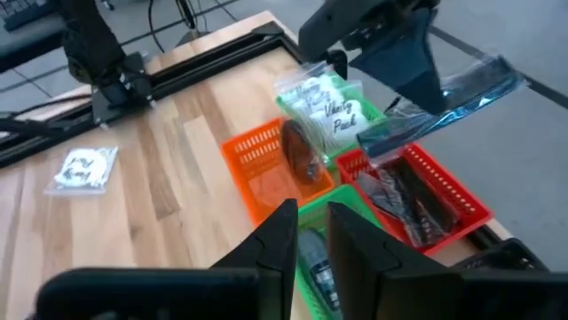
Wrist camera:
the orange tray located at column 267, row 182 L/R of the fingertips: Left.
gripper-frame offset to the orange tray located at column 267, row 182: 3.7 cm to the left / 13.2 cm down / 30.9 cm forward.
